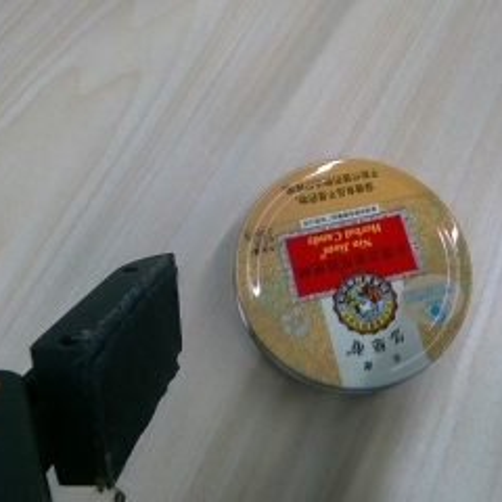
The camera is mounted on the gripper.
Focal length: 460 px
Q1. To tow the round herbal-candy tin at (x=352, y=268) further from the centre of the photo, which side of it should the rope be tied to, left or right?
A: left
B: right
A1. B

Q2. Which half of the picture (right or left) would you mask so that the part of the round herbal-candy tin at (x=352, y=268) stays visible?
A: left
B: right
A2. A

